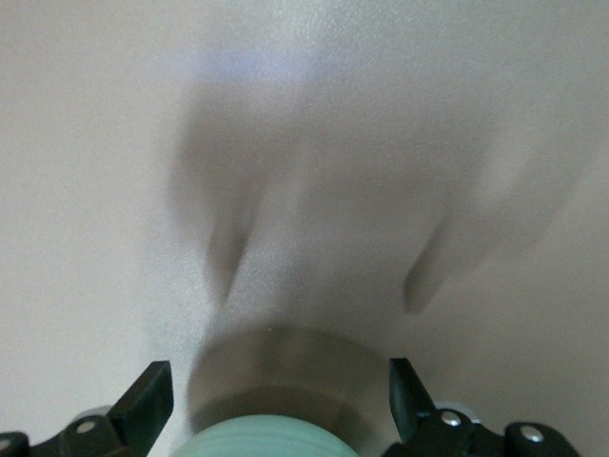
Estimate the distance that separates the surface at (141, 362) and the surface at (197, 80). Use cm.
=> Somewhere around 14.1 cm.
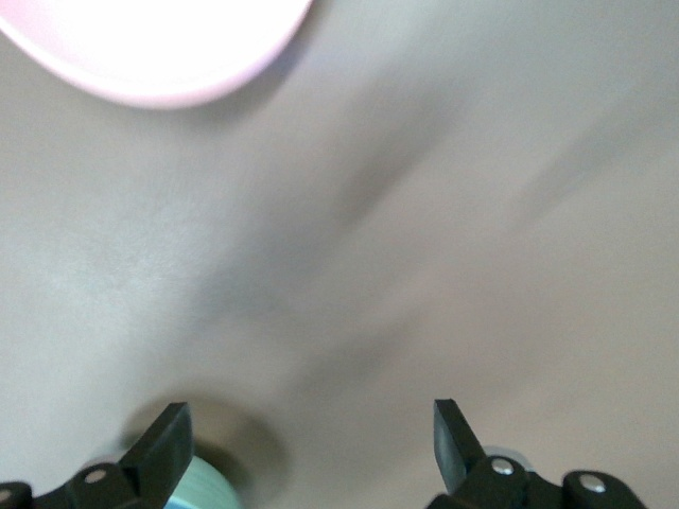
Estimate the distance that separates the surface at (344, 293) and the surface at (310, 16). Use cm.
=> Somewhere around 14.8 cm.
